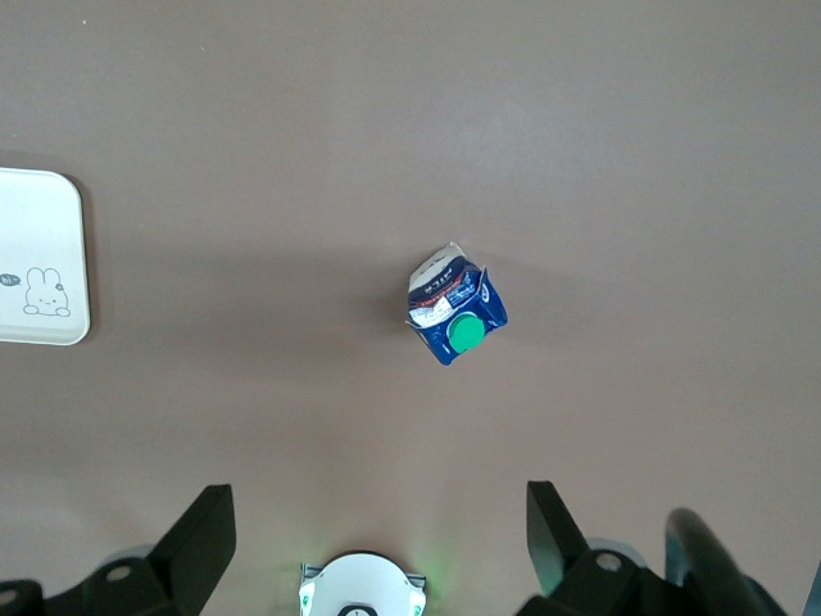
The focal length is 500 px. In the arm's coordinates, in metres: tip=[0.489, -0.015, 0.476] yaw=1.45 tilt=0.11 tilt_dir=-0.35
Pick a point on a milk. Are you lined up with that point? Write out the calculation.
Milk: pixel (453, 315)
Spot straight below the gripper: (410, 272)
Gap right in the picture: about 0.041 m
Gap up in the picture: about -0.008 m
Picture right, in the arm's axes = (cos(yaw), sin(yaw)) = (cos(1.45), sin(1.45)) = (0.121, 0.993)
Picture up, in the arm's axes = (-sin(yaw), cos(yaw)) = (-0.993, 0.121)
Move = gap right * picture right + gap up * picture up = 0.041 * (0.121, 0.993) + (-0.008) * (-0.993, 0.121) = (0.013, 0.040) m
Target = tip + move = (0.489, -0.015) + (0.013, 0.040) = (0.502, 0.025) m
Length of the move = sqrt(0.013^2 + 0.040^2) = 0.042 m
Lined up (within 0.02 m)? 0.042 >= 0.02, so no
